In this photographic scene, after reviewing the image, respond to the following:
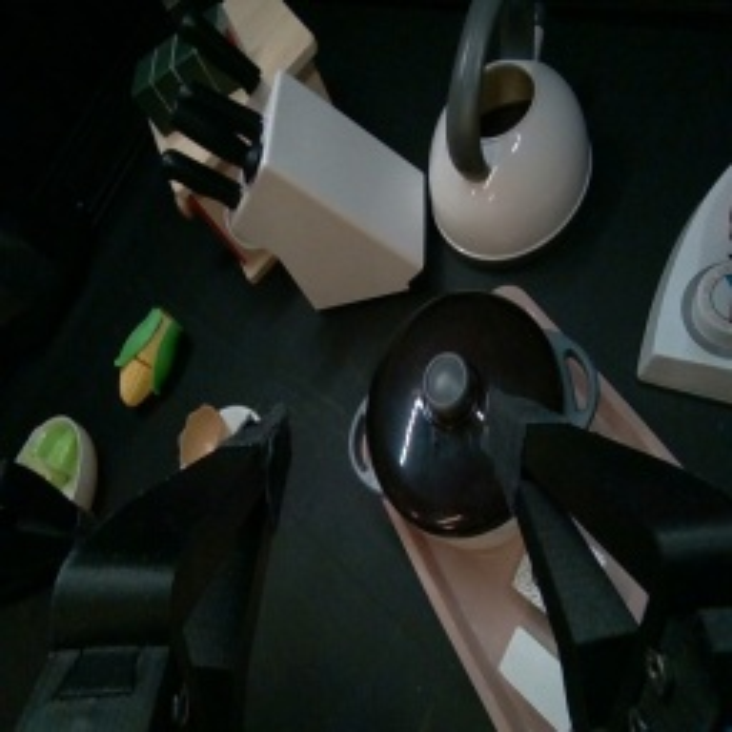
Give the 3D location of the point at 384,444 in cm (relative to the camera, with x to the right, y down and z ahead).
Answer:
(0.9, 3.5, 26.1)

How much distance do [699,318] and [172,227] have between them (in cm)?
58.3

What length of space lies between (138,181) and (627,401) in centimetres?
69.6

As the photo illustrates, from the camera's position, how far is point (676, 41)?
0.379 metres

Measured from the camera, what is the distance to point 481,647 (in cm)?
28.4

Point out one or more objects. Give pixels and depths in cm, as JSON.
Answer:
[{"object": "white kettle", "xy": [516, 147], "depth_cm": 31.8}, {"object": "black lidded pot", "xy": [458, 404], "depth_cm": 23.0}]

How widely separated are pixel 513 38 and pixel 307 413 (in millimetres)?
290

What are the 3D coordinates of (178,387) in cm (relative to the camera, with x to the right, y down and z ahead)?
(-20.8, 1.9, 49.1)

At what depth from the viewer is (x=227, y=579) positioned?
0.081 m

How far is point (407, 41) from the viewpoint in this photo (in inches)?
20.36

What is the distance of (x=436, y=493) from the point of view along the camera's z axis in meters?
0.240

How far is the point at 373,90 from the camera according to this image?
1.678ft

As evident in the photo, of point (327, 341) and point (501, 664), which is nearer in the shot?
point (501, 664)

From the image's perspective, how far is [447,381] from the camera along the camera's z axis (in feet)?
0.768

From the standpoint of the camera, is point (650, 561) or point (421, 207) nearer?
point (650, 561)

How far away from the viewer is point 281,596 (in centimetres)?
35.6

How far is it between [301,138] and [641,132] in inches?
10.81

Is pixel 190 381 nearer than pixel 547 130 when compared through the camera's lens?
No
